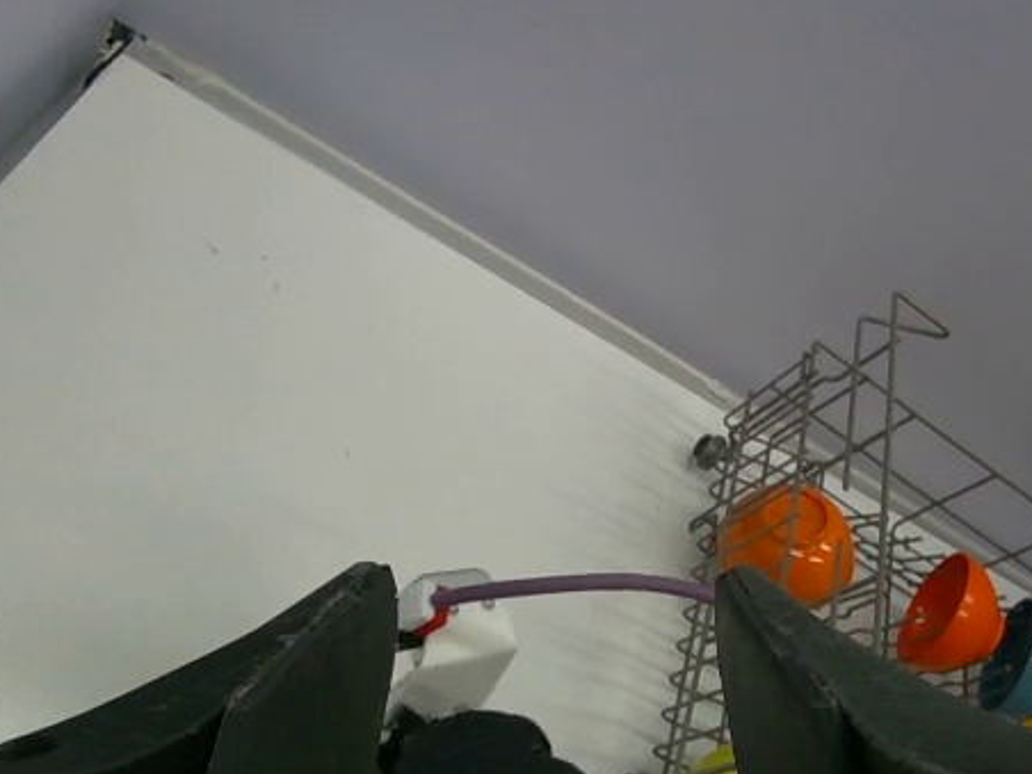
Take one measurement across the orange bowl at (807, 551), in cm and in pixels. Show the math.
True size ~ 10.5 cm
Edges: (731, 510), (852, 564)
Size in the image = sqrt((852 - 731)**2 + (564 - 510)**2) = 133 px
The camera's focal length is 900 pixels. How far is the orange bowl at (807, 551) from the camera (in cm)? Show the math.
Distance from the camera = focal length * true size / size in the image = 900 * 10.5 / 133 = 71.1 cm
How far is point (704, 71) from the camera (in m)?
0.65
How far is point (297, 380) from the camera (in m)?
0.64
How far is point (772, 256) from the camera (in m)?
0.77
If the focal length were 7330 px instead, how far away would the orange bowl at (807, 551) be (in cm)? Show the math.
Distance from the camera = focal length * true size / size in the image = 7330 * 10.5 / 133 = 578.7 cm
